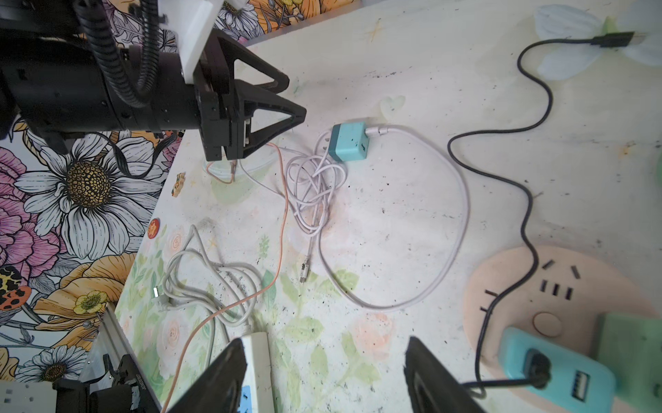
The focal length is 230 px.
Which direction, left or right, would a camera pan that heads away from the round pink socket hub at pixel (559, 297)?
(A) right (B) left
(B)
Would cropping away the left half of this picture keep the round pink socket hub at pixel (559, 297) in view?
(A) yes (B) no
(A)
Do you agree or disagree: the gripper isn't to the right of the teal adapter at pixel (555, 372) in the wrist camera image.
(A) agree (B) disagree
(A)
